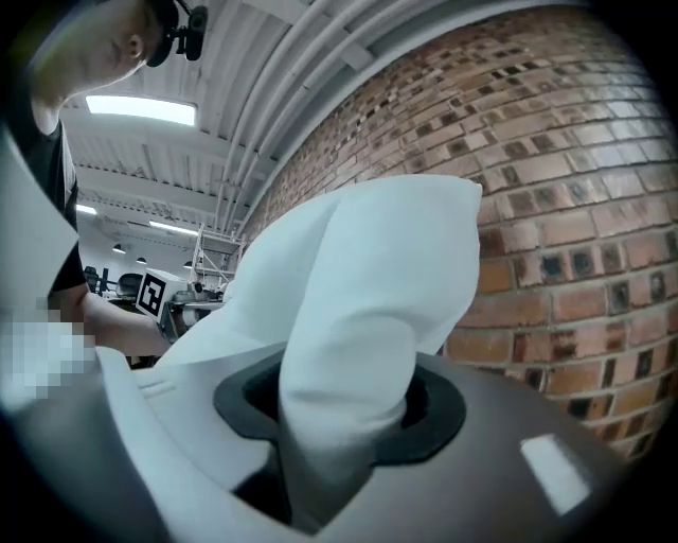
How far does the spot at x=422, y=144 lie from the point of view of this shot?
35.0 cm
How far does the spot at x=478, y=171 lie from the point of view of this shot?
24.4 cm
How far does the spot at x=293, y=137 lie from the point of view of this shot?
133.1 cm
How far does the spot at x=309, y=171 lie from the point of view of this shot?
84.5 cm
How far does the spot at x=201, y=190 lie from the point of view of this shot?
232.5 cm
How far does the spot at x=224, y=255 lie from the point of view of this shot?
252.7 cm
